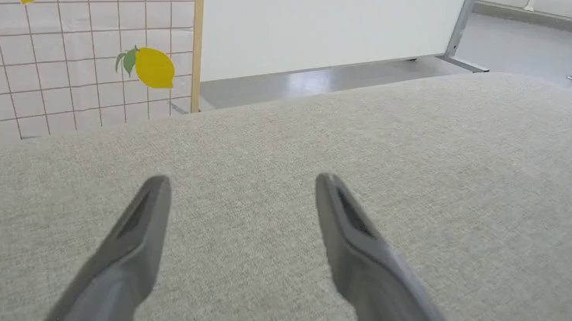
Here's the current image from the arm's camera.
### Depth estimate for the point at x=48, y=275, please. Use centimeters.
13.1 centimeters, roughly.

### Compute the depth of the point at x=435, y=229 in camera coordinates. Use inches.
Around 7.8 inches.

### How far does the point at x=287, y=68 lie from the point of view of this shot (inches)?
Looks like 45.5 inches.

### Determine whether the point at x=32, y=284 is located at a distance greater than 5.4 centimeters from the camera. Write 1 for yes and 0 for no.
1

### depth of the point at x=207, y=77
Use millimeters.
It's 1006 millimeters away.

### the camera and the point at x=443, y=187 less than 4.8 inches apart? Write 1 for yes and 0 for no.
0

